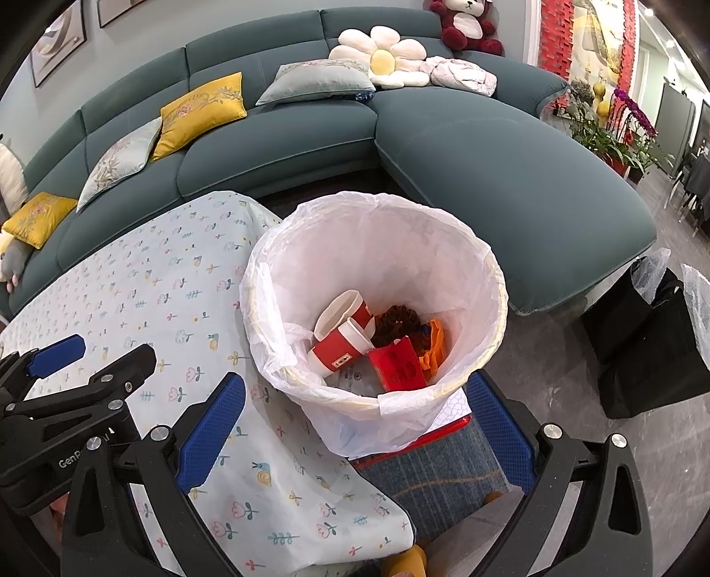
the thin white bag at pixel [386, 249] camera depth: 36.5 centimetres
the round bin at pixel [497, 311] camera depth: 22.2 centimetres
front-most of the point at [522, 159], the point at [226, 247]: the point at [226, 247]
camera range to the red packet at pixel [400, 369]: 36.6 centimetres
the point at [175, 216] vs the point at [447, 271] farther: the point at [175, 216]
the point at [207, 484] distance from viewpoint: 16.6 centimetres
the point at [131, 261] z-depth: 34.9 centimetres
